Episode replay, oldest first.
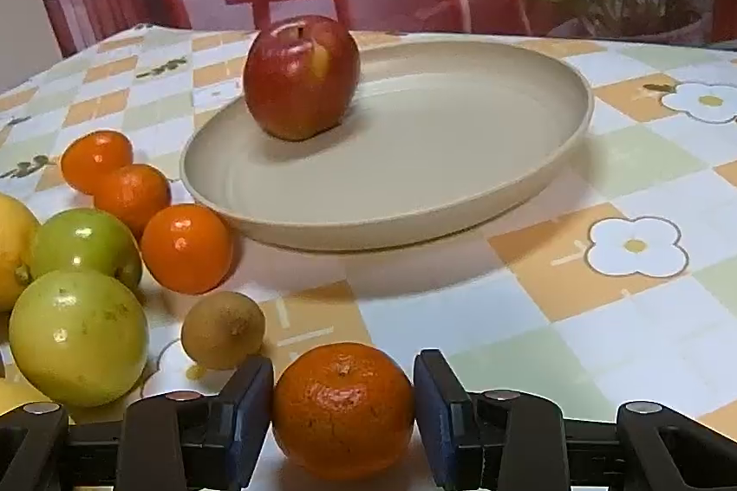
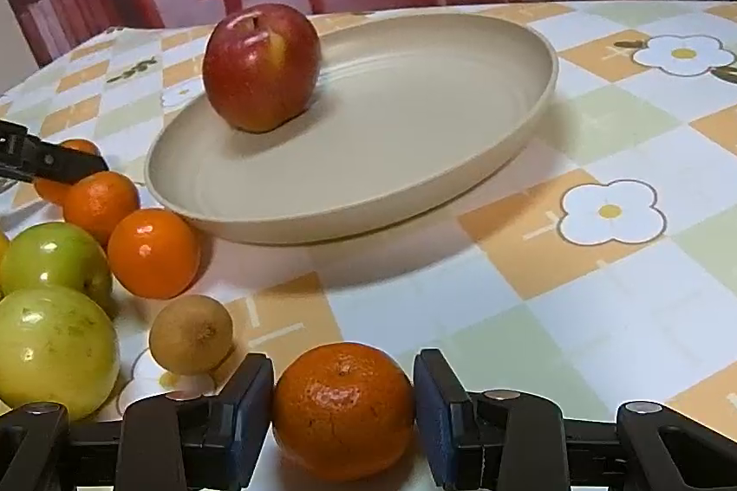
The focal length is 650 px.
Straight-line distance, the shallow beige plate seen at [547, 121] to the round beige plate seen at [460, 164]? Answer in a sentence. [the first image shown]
It comes to 2.0 inches.
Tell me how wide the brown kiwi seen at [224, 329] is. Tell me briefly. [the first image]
Probably around 1.1 inches.
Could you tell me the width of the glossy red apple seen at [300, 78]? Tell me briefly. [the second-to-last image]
About 2.4 inches across.
